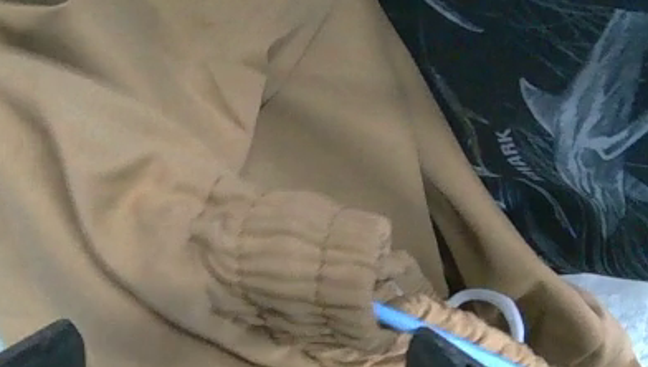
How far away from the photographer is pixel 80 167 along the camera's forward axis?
193 millimetres

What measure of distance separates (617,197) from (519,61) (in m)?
0.055

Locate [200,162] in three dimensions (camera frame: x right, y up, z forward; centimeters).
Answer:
(-3.6, 0.6, 20.7)

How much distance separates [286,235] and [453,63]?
12.5 cm

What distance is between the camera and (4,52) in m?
0.199

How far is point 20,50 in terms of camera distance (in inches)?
8.01

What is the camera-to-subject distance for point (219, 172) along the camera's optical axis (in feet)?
0.675

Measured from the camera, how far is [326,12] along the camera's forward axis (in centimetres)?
26.8

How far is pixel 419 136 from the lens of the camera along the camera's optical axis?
29.1cm

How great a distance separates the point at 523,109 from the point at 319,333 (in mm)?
112

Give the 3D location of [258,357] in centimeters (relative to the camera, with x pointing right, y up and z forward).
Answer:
(-1.8, -4.8, 19.2)

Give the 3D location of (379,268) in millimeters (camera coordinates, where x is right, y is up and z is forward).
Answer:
(13, -21, 177)

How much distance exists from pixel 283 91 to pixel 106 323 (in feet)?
0.370

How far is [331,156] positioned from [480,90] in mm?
60

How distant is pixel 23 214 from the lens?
194 mm

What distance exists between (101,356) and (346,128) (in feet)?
0.426

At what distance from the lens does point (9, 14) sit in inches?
8.16

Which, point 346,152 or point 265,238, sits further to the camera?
point 346,152

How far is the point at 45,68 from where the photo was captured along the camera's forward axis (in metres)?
0.199
